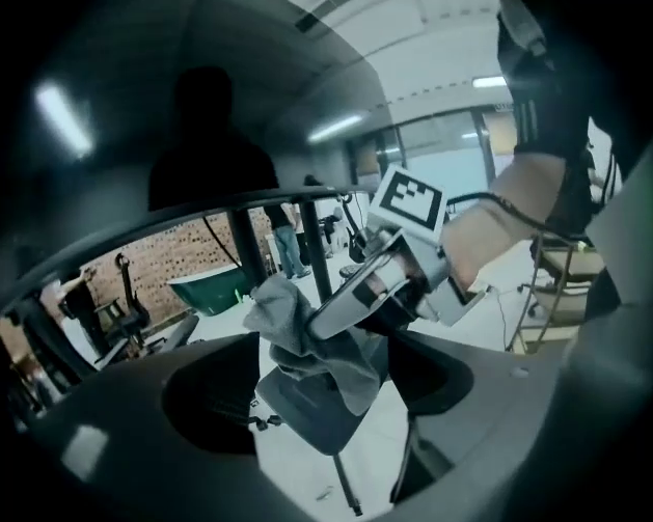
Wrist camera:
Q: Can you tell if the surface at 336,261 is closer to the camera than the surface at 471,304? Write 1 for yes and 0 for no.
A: 0
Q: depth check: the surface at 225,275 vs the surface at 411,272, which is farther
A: My answer is the surface at 225,275.
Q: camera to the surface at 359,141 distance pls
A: It's about 0.379 m away.
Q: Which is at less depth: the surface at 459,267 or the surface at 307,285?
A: That would be the surface at 459,267.
